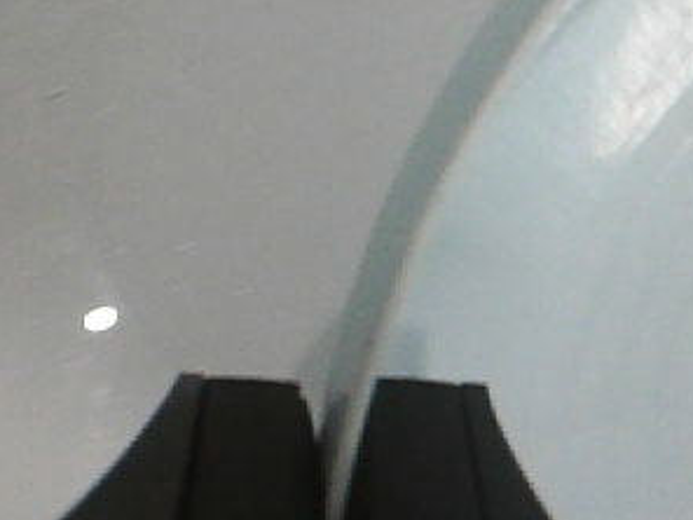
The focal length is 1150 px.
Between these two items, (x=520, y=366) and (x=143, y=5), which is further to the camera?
(x=143, y=5)

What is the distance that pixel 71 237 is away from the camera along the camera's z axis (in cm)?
22.2

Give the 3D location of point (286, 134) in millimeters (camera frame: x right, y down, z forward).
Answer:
(-12, -25, 229)

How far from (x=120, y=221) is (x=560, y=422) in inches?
4.41

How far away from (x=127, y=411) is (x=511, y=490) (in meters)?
0.14

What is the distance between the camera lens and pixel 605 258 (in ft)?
0.44

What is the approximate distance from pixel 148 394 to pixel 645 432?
11.6 centimetres

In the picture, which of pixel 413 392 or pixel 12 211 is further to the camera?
pixel 12 211

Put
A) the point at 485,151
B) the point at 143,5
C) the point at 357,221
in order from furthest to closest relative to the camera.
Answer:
the point at 357,221 > the point at 143,5 > the point at 485,151

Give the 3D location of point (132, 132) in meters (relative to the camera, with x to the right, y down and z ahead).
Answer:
(-0.041, -0.025, 0.220)

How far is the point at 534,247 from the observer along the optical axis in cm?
12.9

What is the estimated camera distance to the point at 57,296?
223mm

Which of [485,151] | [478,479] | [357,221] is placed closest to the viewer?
[478,479]

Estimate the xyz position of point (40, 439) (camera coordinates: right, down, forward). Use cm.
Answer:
(-6.0, 3.5, 22.7)

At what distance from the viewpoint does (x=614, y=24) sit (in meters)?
0.12

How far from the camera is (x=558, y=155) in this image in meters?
0.13

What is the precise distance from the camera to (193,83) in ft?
0.73

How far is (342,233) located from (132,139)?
47 millimetres

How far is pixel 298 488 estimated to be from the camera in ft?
0.32

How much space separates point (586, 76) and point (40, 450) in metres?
0.15

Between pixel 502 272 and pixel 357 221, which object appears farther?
pixel 357 221

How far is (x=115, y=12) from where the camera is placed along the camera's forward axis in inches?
8.45
